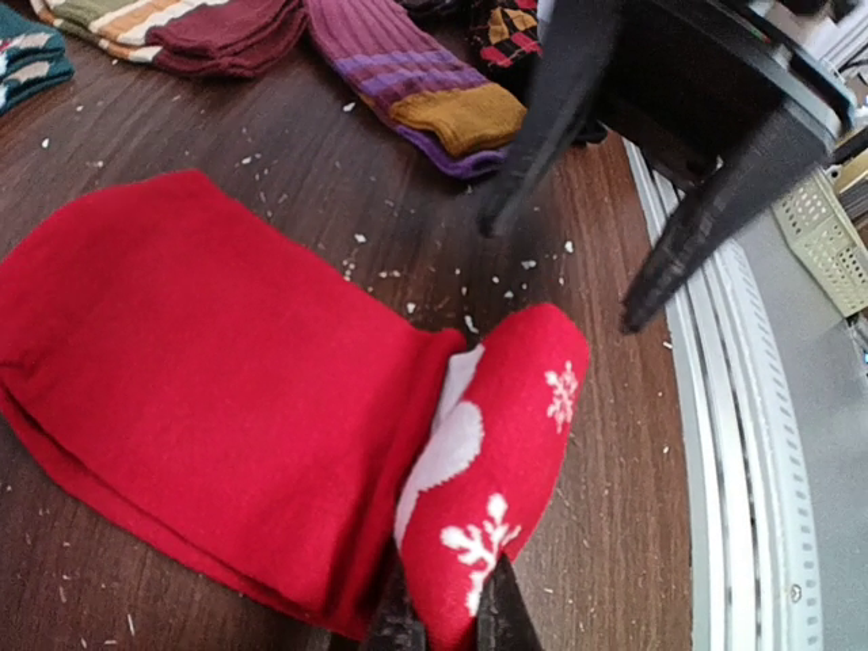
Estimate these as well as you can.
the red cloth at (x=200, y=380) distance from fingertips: 7.1 cm.
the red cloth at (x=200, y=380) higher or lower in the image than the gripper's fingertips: Higher.
